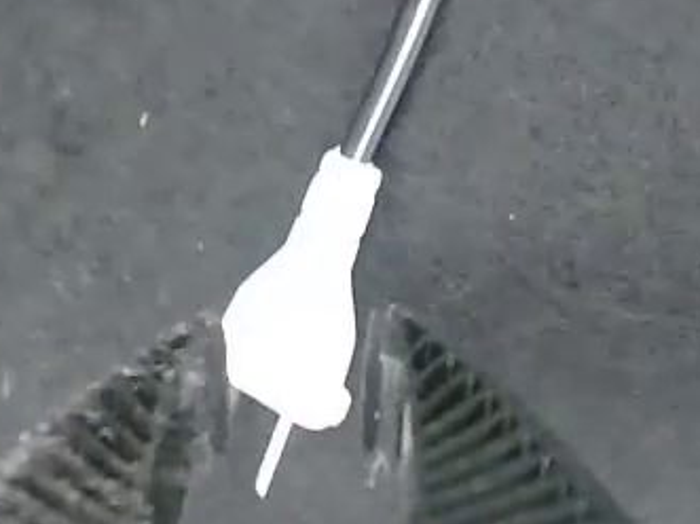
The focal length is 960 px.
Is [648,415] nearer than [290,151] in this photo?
No

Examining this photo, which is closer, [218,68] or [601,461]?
[218,68]

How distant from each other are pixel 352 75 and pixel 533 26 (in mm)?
27

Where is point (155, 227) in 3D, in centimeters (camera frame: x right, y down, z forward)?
(-3.1, -0.5, 14.9)

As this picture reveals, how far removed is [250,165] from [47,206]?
1.27 inches

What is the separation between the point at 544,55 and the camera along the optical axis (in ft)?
0.469

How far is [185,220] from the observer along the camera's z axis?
0.149 m

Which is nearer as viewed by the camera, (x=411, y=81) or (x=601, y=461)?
(x=411, y=81)

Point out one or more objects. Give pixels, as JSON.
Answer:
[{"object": "small white two-prong plug", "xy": [297, 296]}]

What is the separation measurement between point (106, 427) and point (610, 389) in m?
0.095

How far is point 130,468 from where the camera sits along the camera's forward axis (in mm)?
97

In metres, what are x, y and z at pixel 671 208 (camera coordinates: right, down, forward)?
(0.050, -0.009, 0.154)

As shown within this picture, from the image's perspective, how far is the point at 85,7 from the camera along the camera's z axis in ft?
0.444

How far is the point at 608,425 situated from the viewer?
16.9 centimetres

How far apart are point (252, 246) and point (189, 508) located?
51 mm

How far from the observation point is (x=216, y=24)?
138 millimetres

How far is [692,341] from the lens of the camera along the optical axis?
0.164 meters

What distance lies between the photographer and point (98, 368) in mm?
158
